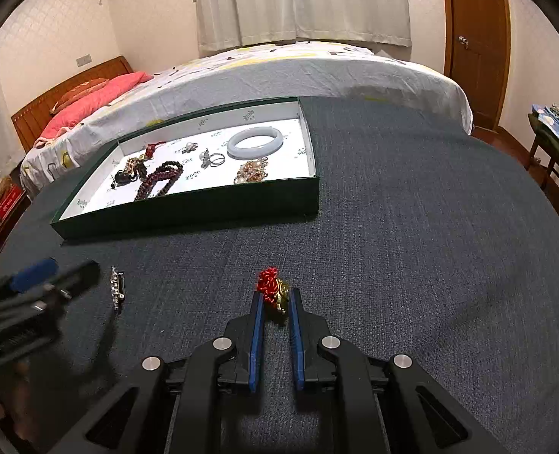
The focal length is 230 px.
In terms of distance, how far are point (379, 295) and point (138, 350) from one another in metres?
0.164

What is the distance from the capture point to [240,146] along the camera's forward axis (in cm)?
28.0

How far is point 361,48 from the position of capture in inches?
45.06

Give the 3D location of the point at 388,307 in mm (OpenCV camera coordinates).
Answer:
(66, 48, 124)

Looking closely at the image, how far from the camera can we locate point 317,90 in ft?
1.496

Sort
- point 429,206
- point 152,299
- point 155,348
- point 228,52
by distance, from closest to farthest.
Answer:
1. point 155,348
2. point 152,299
3. point 429,206
4. point 228,52

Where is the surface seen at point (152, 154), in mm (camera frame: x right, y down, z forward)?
(-197, -116, 314)

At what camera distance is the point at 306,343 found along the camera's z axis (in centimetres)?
7.7

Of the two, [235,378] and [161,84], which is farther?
[161,84]

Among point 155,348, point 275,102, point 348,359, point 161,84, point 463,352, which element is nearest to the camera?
point 348,359

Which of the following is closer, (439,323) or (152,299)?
(439,323)

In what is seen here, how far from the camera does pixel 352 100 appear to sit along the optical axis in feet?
1.359

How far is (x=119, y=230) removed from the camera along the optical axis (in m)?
0.199

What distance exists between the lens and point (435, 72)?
407 mm

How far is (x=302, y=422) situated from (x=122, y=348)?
12.9 cm

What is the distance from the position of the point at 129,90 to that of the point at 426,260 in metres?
1.758

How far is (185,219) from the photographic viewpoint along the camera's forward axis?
7.45 inches

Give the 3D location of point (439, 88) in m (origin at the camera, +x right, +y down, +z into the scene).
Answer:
(0.382, -0.338, 0.384)

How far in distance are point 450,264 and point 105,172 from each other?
1.524 ft

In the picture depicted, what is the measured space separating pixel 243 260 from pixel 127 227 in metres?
0.131

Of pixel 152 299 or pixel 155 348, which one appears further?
pixel 152 299

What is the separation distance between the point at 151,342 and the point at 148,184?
0.185 metres

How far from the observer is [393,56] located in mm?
1329
